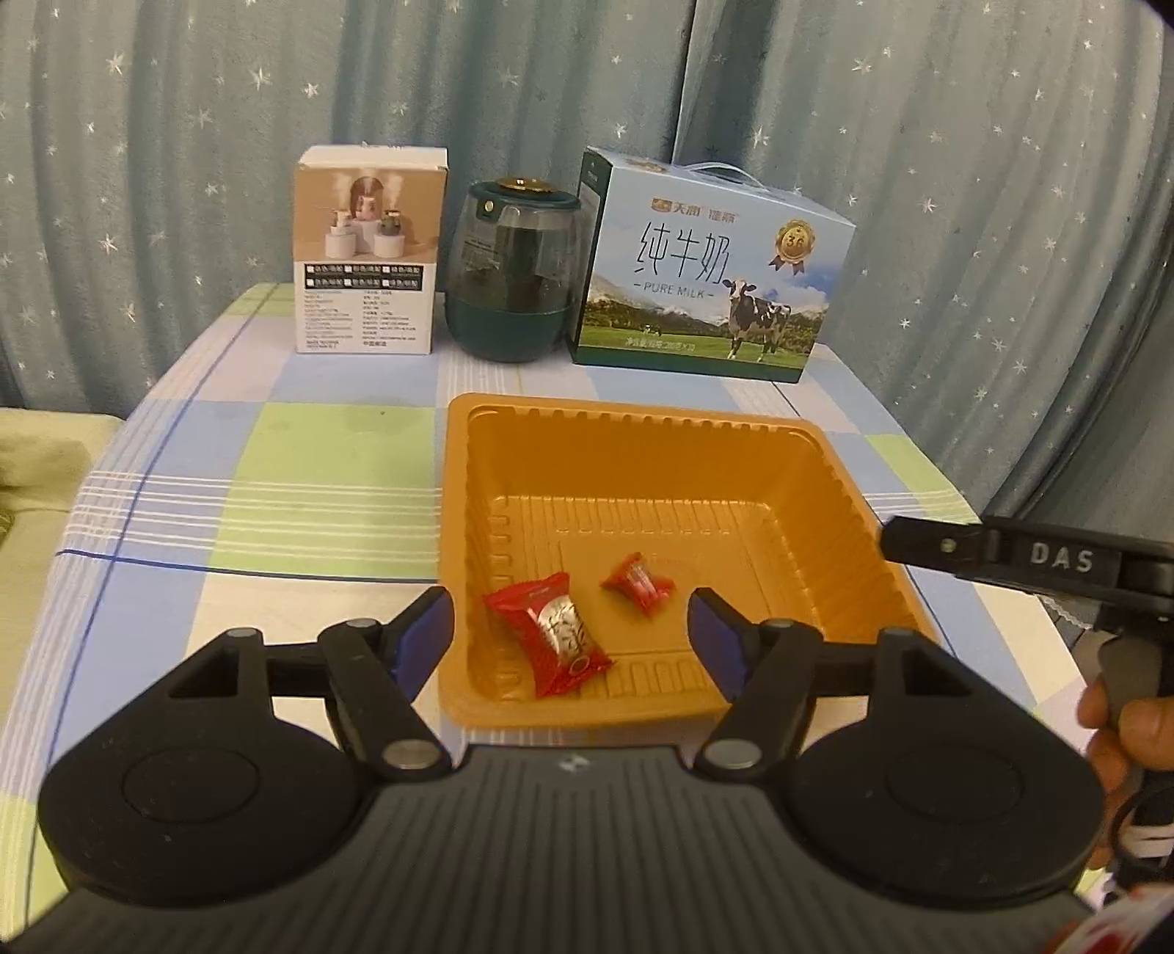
I'm curious how wide the dark green jar is. Use inches.
My estimate is 3.9 inches.
What's the camera's distance to the larger red snack packet? Use inches.
10.4 inches from the camera.
Work out how far the small red candy is from the camera's viewpoint. Use inches.
It's about 12.3 inches away.
I need to know which of the white box and the checked tablecloth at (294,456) is farther from the camera.
The white box is deeper.
